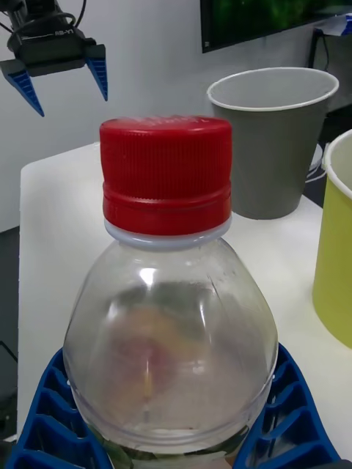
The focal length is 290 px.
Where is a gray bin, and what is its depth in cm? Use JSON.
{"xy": [276, 127], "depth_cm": 42.9}
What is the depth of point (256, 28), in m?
1.513
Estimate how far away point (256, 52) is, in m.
1.937
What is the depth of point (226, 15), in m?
1.397
